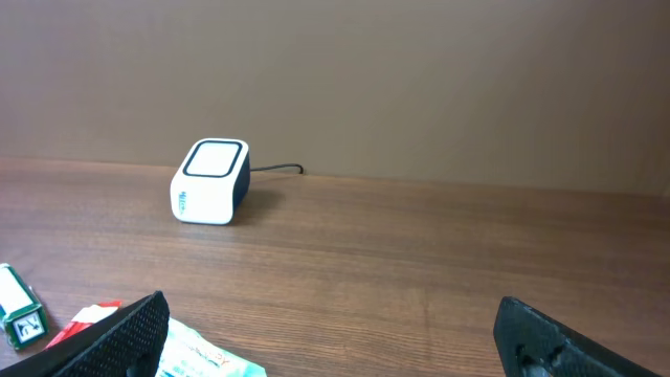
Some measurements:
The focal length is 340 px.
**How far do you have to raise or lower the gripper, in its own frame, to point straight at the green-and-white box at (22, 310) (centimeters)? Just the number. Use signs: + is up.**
-14.0

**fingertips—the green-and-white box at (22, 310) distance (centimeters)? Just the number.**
32.8

